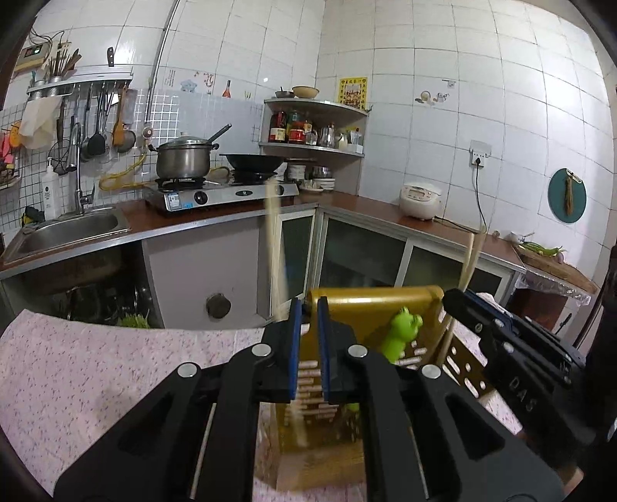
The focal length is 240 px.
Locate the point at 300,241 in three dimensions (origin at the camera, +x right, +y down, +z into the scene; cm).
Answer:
(-4.4, -5.3, 130.6)

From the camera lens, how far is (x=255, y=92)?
1348mm

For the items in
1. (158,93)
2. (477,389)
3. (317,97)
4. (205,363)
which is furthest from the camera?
(317,97)

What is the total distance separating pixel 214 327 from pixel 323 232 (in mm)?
779

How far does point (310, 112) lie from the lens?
157.5cm

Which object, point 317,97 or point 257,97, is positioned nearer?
point 257,97

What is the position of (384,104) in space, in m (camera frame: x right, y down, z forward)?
(0.554, -1.066, 1.444)

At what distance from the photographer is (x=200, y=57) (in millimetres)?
938

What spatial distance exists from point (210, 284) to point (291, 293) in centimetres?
56.5

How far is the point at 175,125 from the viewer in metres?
1.026

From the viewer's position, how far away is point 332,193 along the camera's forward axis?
172.5cm

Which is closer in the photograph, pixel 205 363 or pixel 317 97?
pixel 205 363

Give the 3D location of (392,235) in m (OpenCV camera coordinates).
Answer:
(0.396, -0.072, 1.082)

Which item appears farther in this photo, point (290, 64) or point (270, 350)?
point (290, 64)

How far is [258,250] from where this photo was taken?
3.814ft

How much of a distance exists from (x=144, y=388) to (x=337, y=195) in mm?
1618

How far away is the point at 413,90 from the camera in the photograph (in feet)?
4.190

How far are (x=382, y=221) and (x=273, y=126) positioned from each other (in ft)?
3.428

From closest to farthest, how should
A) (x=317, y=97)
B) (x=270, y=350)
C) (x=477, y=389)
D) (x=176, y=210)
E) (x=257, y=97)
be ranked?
1. (x=270, y=350)
2. (x=477, y=389)
3. (x=176, y=210)
4. (x=257, y=97)
5. (x=317, y=97)

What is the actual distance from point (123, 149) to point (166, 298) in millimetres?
765

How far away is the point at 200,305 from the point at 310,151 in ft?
4.558

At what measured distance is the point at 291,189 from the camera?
3.964 ft

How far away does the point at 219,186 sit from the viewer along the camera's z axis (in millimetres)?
926
